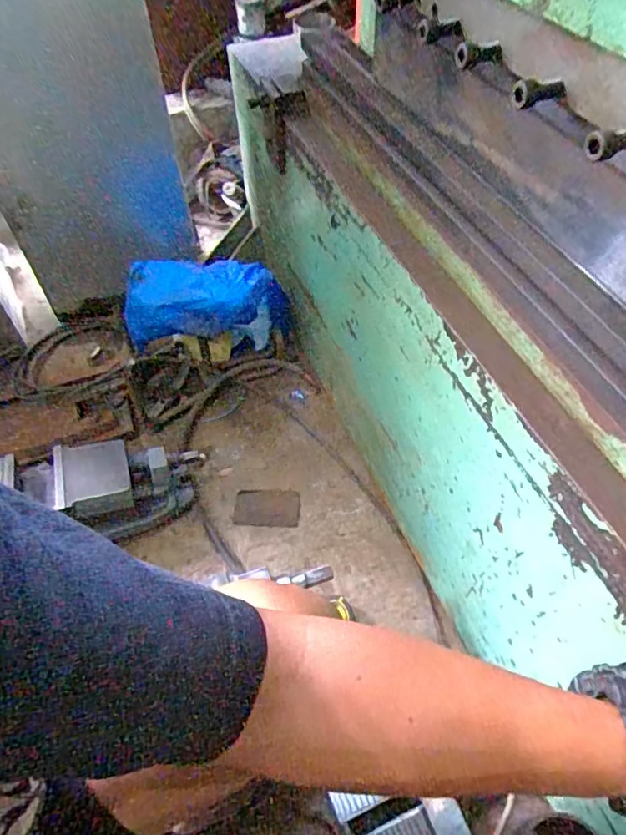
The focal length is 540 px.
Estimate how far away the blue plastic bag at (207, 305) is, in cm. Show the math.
Endpoints: (124, 306), (289, 304)
Actual size ≈ 32.9 cm
Size in pixels = √((289 - 124)² + (306 - 304)²) = 165 px
Distance = focal length · actual size / size in pixels = 540 · 32.9 / 165 = 107.7 cm
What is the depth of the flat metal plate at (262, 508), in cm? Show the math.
Endpoints: (233, 507), (300, 509)
Actual size ≈ 12.5 cm
Size in pixels = √((300 - 233)² + (509 - 507)²) = 67 px
Distance = focal length · actual size / size in pixels = 540 · 12.5 / 67 = 100.7 cm
